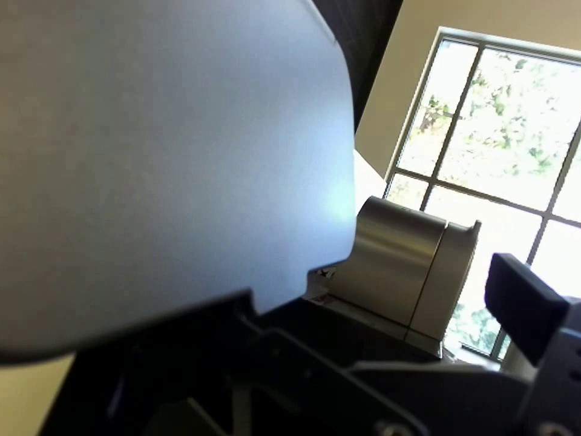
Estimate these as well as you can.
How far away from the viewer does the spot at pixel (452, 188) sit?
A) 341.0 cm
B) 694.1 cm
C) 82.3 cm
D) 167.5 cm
A)
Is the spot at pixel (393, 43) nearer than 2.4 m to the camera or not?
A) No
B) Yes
A)
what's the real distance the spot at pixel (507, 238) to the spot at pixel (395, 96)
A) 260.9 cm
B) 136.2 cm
B)
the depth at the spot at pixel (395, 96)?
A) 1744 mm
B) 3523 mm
B)
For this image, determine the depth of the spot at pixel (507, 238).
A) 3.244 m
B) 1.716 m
A)
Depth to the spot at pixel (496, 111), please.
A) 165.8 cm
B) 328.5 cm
B)
